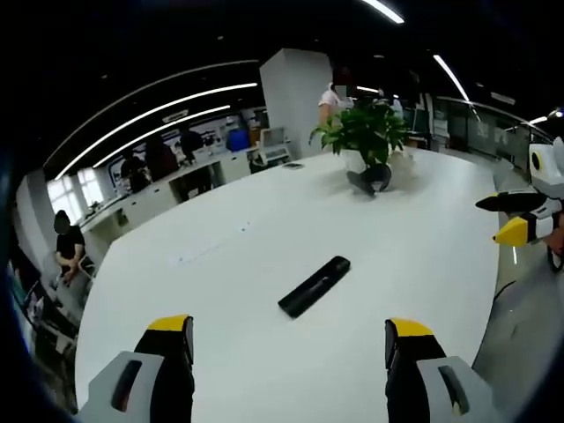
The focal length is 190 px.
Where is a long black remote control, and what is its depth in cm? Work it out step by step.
Pixel: (320, 282)
Edges: (309, 277), (323, 295)
Size in the image = √((323 − 309)² + (295 − 277)²) = 23 px
Actual size ≈ 3.8 cm
Depth = focal length × actual size ÷ size in the image = 190 × 3.8 ÷ 23 = 31.4 cm
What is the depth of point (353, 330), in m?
0.23
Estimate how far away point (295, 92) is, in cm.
214.2
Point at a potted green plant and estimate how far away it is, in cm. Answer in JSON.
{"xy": [368, 129], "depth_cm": 53.4}
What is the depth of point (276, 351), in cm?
22.1
